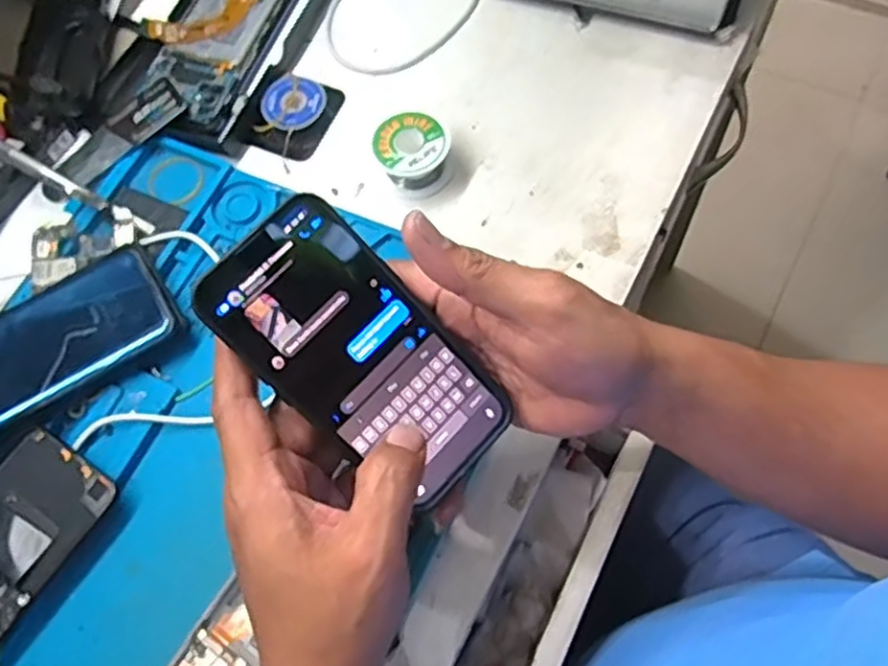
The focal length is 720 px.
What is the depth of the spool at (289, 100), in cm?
51.8
